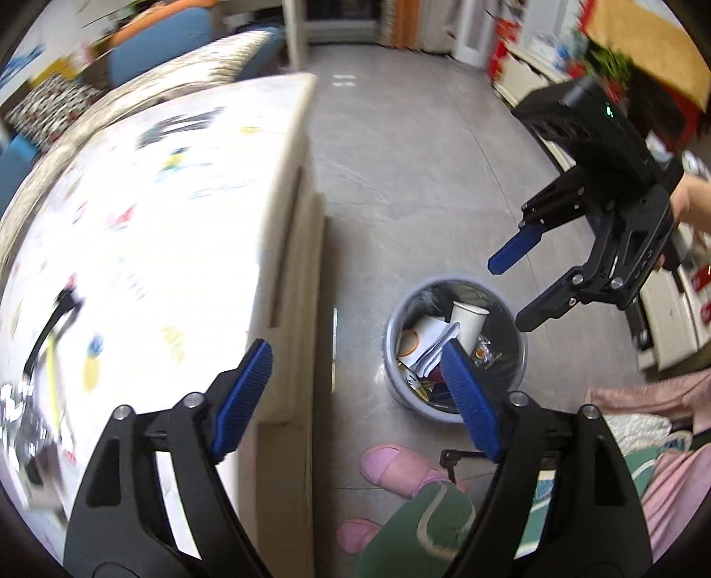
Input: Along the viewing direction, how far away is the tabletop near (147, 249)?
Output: around 8.5 in
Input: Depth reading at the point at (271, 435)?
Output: around 16.1 in
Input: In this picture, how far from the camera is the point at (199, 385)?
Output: around 6.4 in
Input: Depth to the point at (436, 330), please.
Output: around 17.7 in
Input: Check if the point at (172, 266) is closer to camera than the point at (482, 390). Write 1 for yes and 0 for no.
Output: 0
